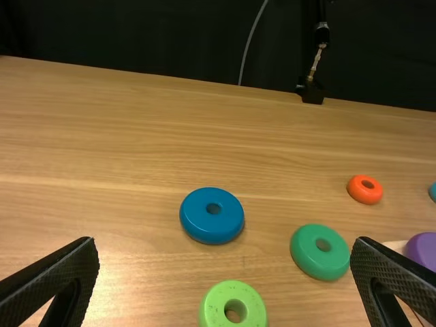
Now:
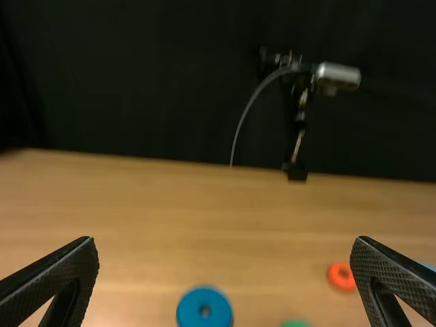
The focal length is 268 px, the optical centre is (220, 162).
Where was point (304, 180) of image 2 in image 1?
[320, 104]
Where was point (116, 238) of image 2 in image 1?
[111, 140]
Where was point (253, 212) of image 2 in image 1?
[265, 126]
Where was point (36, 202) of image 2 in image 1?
[17, 103]
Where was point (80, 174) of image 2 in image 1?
[68, 80]
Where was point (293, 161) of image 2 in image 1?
[309, 80]
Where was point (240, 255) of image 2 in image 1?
[251, 164]
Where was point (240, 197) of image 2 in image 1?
[250, 111]
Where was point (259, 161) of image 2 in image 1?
[270, 84]
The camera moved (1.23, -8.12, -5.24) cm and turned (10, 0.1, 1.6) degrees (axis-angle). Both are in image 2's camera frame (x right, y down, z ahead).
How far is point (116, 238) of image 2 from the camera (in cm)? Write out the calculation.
Match in image 1: (111, 140)
Lens distortion: small
Corrected for the turn = (111, 140) rotated by (-10, -0.1, -1.6) degrees = (110, 190)
Disparity in y = 190 − 238 = -48 px
Pixels from centre = 190 − 162 = 28 px
Depth = (focal length × move down − pixels from centre × move ahead) / disparity = (268 × (-8.12) − 28 × (-5.24)) / (-48) = (-2176.16 − (-146.72)) / (-48) = -2029.44 / (-48) = 42.3 cm
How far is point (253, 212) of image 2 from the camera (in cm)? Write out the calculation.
Match in image 1: (265, 126)
Lens distortion: small
Corrected for the turn = (265, 126) rotated by (-10, -0.1, -1.6) degrees = (264, 172)
Disparity in y = 172 − 212 = -40 px
Pixels from centre = 172 − 162 = 10 px
Depth = (focal length × move down − pixels from centre × move ahead) / disparity = (268 × (-8.12) − 10 × (-5.24)) / (-40) = (-2176.16 − (-52.4)) / (-40) = -2123.76 / (-40) = 53.1 cm
